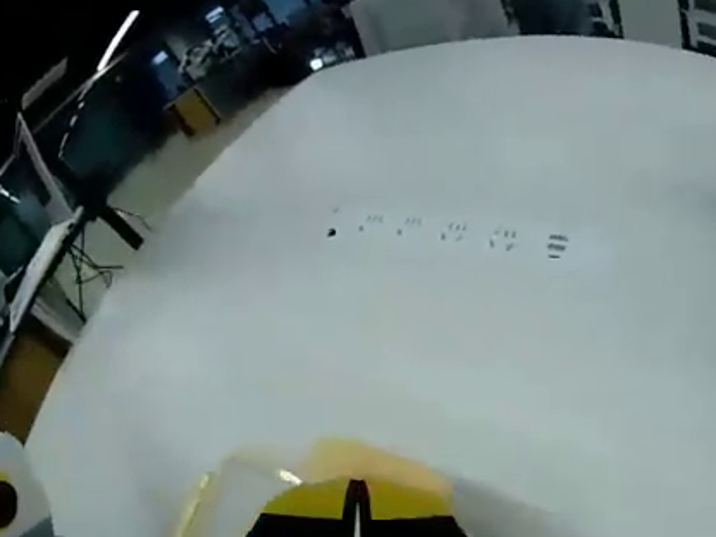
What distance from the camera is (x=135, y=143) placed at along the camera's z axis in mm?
4434

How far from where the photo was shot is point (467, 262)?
0.877 ft

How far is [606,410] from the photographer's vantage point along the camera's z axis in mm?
156

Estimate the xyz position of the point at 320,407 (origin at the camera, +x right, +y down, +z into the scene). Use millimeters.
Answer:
(-25, 95, 237)

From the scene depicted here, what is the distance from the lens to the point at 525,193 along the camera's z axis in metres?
0.29

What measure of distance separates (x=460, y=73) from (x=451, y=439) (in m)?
0.56

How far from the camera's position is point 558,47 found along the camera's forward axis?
0.49 m

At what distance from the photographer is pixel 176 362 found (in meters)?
0.34

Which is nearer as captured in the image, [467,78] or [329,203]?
[329,203]

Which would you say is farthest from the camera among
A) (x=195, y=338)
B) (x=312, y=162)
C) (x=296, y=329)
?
(x=312, y=162)

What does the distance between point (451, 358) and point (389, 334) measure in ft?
0.17

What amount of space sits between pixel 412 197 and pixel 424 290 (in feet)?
0.39

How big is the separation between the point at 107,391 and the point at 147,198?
12.666 ft

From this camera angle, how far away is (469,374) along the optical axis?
0.686 ft

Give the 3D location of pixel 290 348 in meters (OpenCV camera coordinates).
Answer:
(-0.055, 0.064, 0.285)

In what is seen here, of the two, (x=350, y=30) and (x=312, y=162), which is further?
(x=350, y=30)

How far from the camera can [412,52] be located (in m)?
0.73

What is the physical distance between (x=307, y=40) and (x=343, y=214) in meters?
4.86

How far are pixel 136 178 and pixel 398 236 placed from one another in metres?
5.11

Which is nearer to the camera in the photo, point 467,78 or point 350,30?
point 467,78

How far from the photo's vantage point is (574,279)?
8.58 inches

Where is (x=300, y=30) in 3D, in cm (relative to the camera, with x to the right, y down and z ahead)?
(-72.9, -321.9, 406.9)

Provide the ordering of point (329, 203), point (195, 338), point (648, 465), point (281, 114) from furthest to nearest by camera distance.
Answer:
1. point (281, 114)
2. point (329, 203)
3. point (195, 338)
4. point (648, 465)
